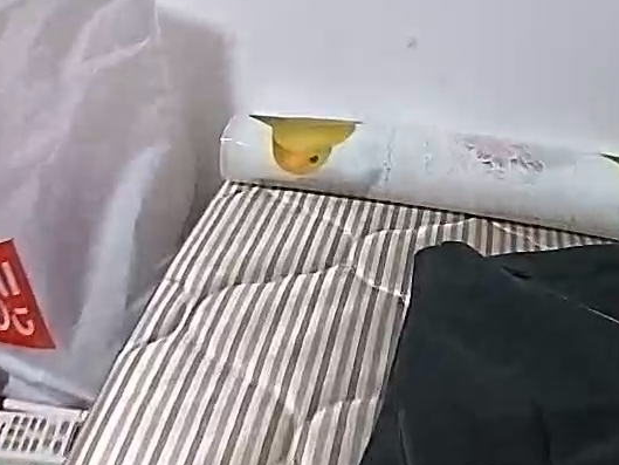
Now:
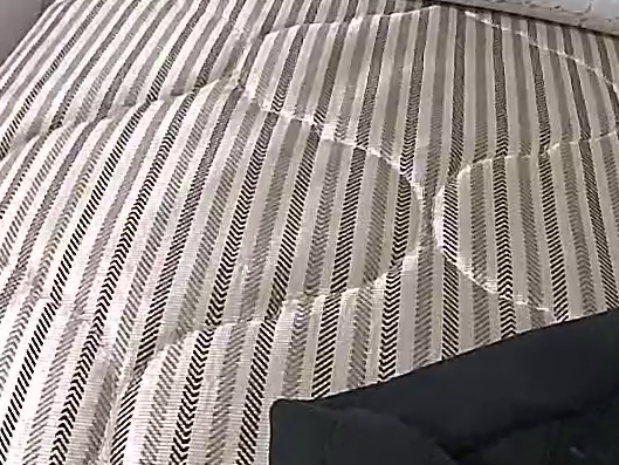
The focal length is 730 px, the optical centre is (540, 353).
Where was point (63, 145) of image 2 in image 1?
[246, 296]
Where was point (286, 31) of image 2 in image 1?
[378, 233]
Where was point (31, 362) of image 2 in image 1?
[244, 410]
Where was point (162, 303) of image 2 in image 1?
[320, 386]
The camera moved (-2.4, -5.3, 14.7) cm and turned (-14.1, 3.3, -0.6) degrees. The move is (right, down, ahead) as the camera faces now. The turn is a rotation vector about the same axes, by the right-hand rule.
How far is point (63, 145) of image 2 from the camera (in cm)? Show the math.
In image 1: (246, 296)
Lens distortion: too large to triangulate
Estimated depth ≈ 18.8 cm
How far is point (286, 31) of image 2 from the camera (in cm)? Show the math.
In image 1: (378, 233)
Lens distortion: too large to triangulate
Estimated depth ≈ 24.7 cm
